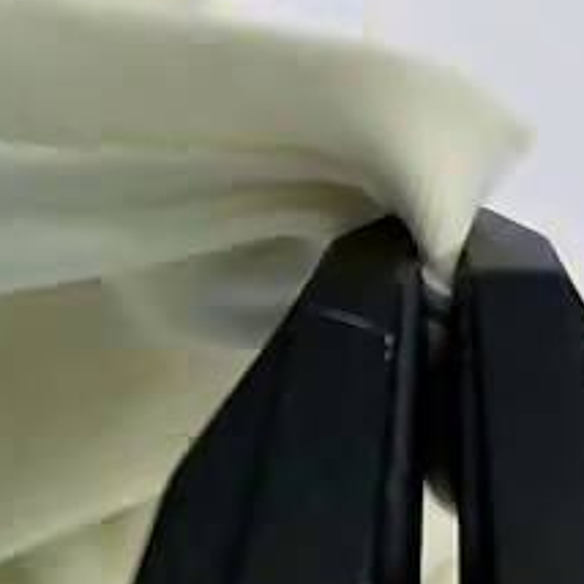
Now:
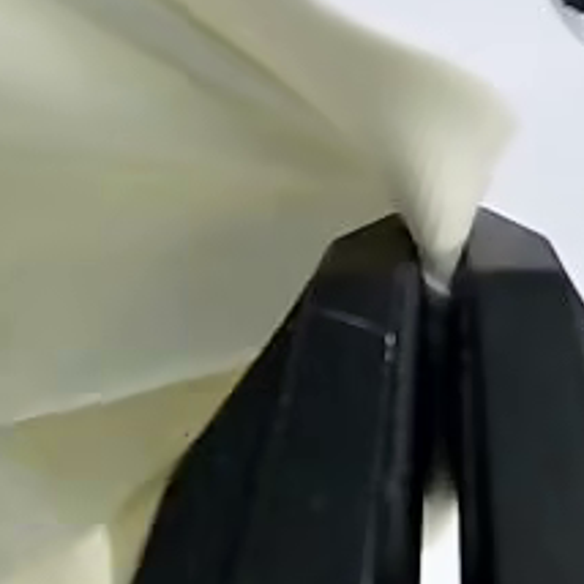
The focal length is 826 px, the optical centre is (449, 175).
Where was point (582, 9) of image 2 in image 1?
out of view
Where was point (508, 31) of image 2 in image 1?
out of view
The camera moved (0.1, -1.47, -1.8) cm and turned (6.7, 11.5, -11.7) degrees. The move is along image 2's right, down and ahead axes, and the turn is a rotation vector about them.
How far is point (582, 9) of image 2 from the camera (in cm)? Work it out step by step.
In image 1: out of view, so can't triangulate
Depth by eye ≈ 40.3 cm
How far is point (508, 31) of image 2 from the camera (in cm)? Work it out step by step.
In image 1: out of view, so can't triangulate
Depth by eye ≈ 35.9 cm
